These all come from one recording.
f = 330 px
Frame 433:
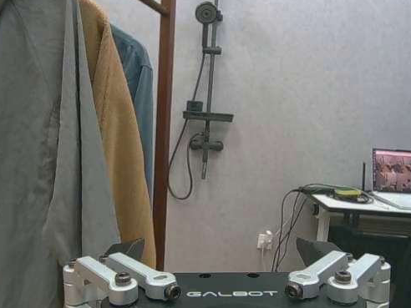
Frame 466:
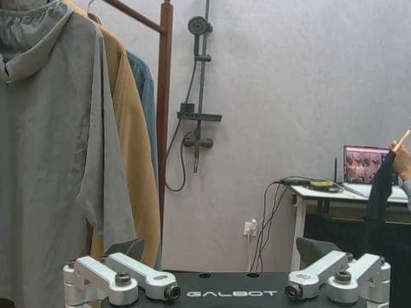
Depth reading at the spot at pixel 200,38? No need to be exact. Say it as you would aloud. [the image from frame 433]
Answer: one hundred eighty-eight centimetres
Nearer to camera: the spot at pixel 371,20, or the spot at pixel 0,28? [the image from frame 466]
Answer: the spot at pixel 0,28
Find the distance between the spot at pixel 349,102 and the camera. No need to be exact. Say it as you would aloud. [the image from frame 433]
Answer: one hundred eighty-seven centimetres
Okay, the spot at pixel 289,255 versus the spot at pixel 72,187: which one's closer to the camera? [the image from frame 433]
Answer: the spot at pixel 72,187
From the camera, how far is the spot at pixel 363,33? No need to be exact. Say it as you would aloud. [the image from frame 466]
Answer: two hundred eight centimetres
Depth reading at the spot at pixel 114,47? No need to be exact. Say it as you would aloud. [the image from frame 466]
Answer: seventy-six centimetres
